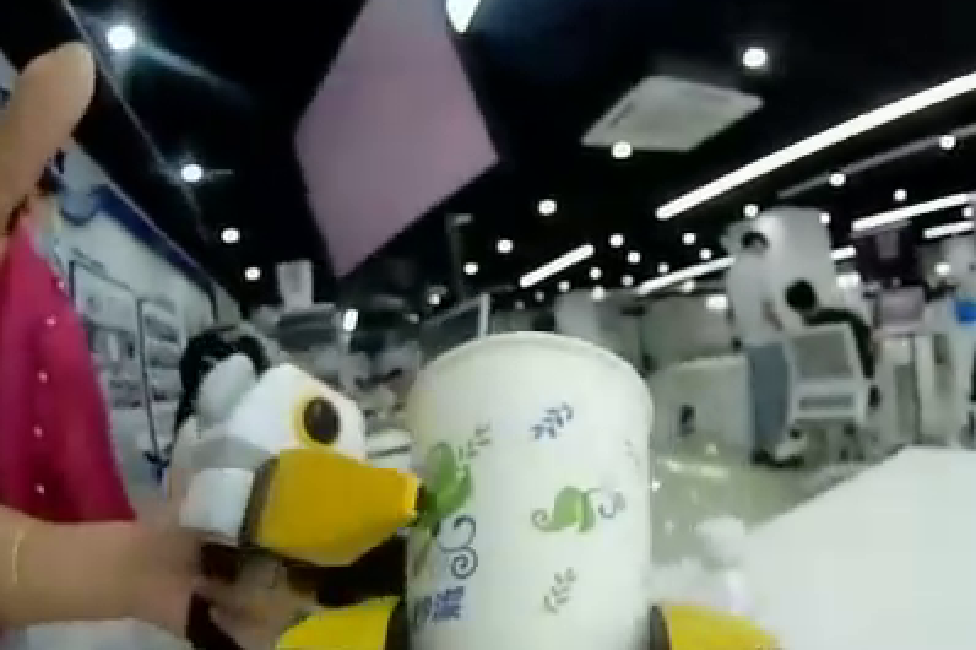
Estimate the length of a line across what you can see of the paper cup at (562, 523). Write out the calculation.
True size ≈ 5.0 cm
Edge pixels: (420, 523), (648, 523)
Size in the image = 648 − 420 = 228 px
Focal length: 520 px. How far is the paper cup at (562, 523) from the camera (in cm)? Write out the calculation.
Distance = focal length × true size / size in the image = 520 × 5.0 / 228 = 11.4 cm
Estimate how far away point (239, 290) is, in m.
4.738
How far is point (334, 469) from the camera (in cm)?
11.3
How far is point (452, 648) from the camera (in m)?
0.091
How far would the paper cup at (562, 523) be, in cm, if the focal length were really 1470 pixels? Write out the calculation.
Distance = focal length × true size / size in the image = 1470 × 5.0 / 228 = 32.2 cm
